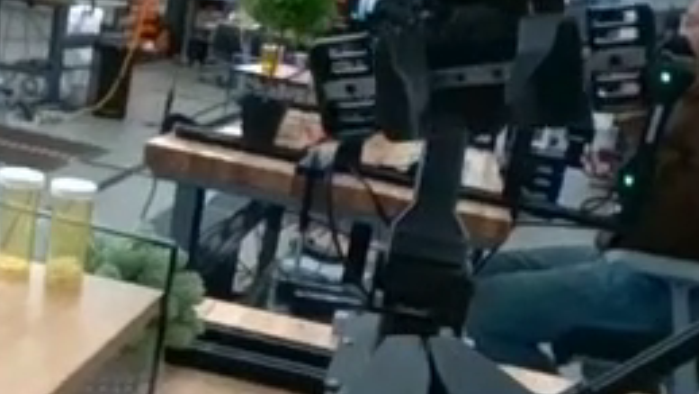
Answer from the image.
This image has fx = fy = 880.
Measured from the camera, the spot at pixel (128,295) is 536 mm away.
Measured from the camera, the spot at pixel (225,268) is 2472 mm away.
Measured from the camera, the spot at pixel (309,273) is 3028 mm away.
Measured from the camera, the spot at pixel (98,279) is 550 mm away.
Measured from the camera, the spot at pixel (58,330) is 468 mm away.
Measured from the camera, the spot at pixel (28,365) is 423 mm away.
